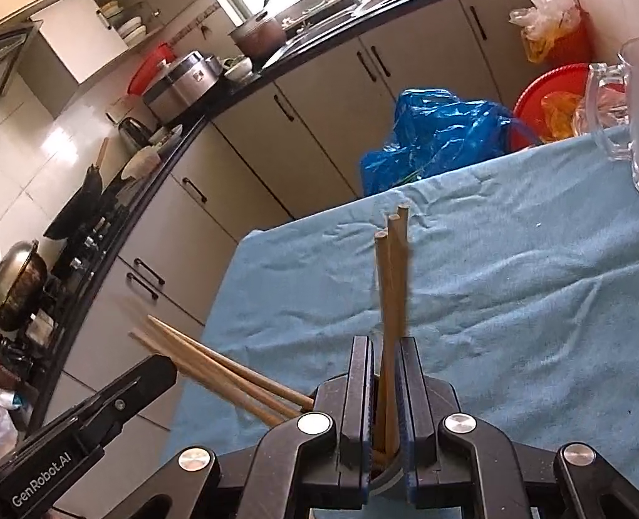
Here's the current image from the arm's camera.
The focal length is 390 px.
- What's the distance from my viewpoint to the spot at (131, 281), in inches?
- roughly 43 inches
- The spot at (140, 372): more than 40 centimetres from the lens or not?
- no
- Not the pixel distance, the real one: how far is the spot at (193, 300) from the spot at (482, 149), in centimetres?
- roughly 105 centimetres
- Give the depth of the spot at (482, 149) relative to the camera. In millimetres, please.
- roughly 601 millimetres
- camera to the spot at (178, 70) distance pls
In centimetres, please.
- roughly 139 centimetres
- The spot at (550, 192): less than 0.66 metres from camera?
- yes
